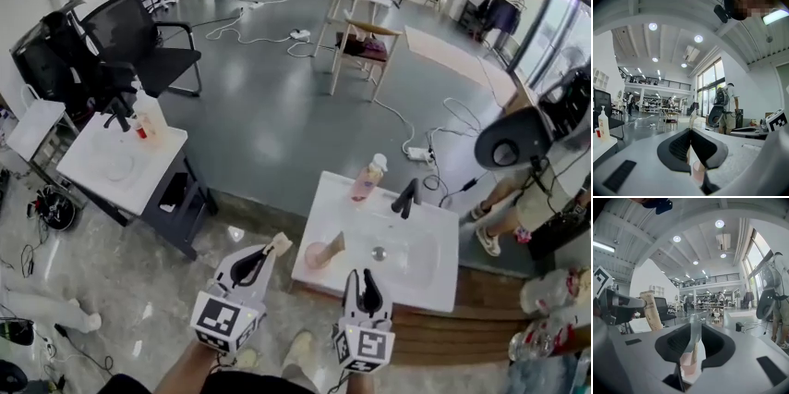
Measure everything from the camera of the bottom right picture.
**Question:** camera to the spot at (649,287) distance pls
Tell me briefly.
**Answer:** About 9.8 feet from the camera.

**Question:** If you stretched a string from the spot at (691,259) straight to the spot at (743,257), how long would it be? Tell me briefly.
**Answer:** About 15.7 feet.

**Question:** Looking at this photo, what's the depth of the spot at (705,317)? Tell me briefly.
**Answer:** That's 8.9 feet.

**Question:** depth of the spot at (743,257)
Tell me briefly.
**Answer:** Its depth is about 9.4 feet.

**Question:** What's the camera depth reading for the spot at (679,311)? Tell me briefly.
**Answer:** Approximately 15.4 feet.

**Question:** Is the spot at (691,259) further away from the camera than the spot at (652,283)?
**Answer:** yes

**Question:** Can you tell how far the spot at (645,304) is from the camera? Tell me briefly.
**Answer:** Looks like 0.6 feet.

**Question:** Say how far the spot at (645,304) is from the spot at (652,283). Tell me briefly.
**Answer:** It comes to 12.6 feet.

